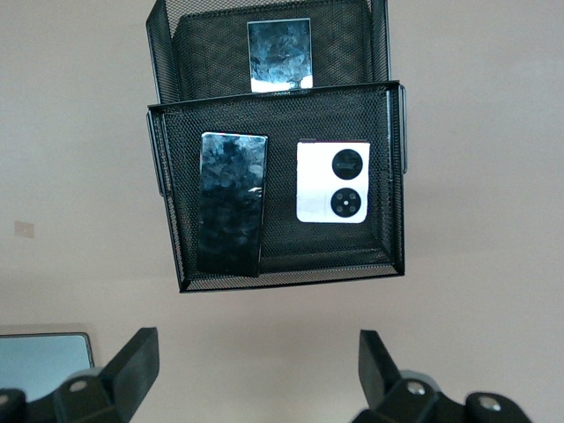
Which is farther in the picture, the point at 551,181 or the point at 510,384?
the point at 510,384

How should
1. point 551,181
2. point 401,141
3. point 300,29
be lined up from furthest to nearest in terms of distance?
point 551,181, point 300,29, point 401,141

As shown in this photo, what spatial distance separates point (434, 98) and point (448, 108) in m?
0.025

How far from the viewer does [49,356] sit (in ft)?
1.841

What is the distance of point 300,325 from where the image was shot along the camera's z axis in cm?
54.4

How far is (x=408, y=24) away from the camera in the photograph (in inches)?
17.94

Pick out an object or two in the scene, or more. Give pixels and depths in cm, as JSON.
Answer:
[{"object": "lilac-white phone", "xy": [334, 181], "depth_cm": 35.5}, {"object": "flip phone", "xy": [278, 55], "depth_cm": 40.3}, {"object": "slab", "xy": [231, 204], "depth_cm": 37.0}]

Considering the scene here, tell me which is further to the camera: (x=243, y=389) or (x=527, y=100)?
(x=243, y=389)

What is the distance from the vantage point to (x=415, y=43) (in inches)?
18.13

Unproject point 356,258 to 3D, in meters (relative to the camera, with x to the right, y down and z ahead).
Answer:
(0.089, 0.056, 0.420)

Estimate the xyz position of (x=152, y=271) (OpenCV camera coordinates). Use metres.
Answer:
(-0.207, 0.092, 0.532)

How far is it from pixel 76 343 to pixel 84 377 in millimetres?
544

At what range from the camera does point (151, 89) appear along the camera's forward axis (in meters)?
0.479

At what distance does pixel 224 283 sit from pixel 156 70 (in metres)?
0.240

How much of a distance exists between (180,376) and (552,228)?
24.84 inches

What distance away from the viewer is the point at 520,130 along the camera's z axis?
1.576 ft

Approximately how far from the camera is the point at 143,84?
0.477 meters

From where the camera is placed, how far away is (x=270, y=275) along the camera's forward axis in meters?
0.387
